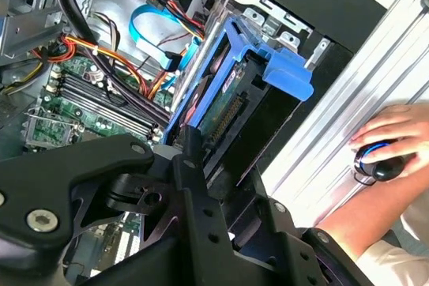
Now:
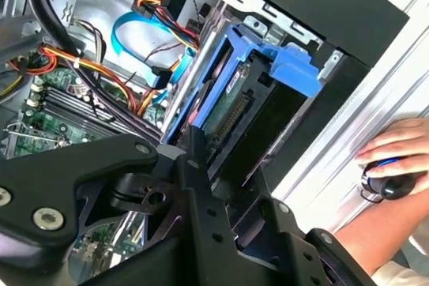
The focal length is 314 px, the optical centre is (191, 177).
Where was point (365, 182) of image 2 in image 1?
[358, 165]
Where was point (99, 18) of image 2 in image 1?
[112, 11]
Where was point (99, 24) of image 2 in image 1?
[113, 16]
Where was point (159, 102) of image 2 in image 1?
[167, 88]
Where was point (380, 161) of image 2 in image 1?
[371, 145]
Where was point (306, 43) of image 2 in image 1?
[297, 31]
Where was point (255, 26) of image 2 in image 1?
[254, 17]
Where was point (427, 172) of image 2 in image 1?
[415, 154]
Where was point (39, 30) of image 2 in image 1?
[58, 21]
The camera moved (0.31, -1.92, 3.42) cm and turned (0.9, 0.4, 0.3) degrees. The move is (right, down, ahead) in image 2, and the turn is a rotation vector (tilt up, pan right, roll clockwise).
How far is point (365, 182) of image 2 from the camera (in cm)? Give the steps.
Same point in image 1: (358, 165)
Lens distortion: small
With the camera's turn undone = (358, 165) rotated by (-0.9, -0.4, -0.3) degrees = (355, 169)
Shift in y = 169 - 182 = -13 px
Pixels from centre = 169 - 177 = -8 px
Depth = (focal length * move down - pixels from centre * move ahead) / shift = (314 * (-1.92) - (-8) * 3.42) / (-13) = (-602.88 - (-27.36)) / (-13) = -575.52 / (-13) = 44.3 cm
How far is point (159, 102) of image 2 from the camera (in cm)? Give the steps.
Same point in image 1: (167, 88)
Lens distortion: small
With the camera's turn undone = (167, 88) rotated by (-0.9, -0.4, -0.3) degrees = (164, 93)
Shift in y = 93 - 102 = -9 px, too small to triangulate
Depth ~ 33.1 cm
